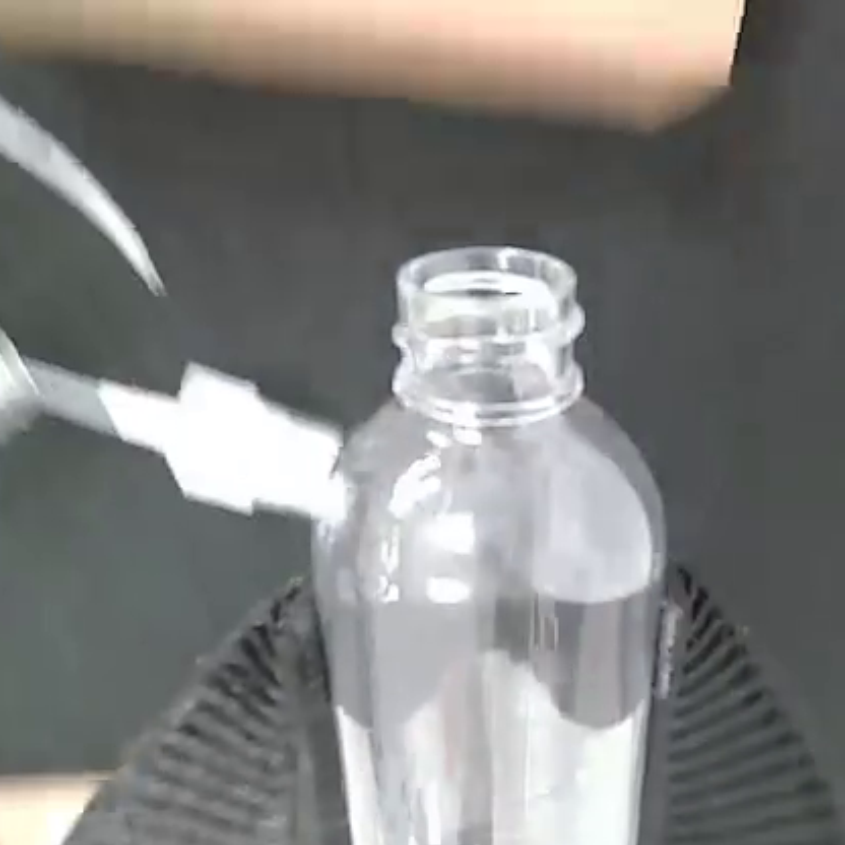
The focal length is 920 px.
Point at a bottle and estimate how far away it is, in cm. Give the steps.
Position in the image: (490, 553)
Opposite edges: (321, 611), (659, 611)
Size in pixels = 659 - 321 = 338 px
Physical size ≈ 4.3 cm
Depth = focal length · physical size / size in pixels = 920 · 4.3 / 338 = 11.7 cm
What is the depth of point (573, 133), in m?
0.23
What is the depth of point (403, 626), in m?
0.11
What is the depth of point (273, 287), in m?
0.22
